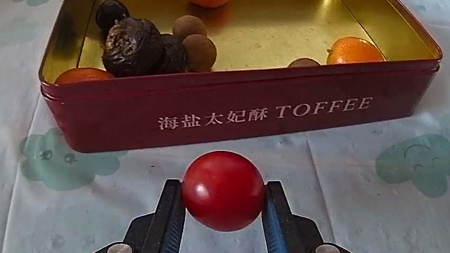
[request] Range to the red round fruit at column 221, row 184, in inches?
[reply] 4.0
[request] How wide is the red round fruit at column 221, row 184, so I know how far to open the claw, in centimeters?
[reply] 2.7
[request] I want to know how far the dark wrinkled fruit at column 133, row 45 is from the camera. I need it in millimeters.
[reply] 167
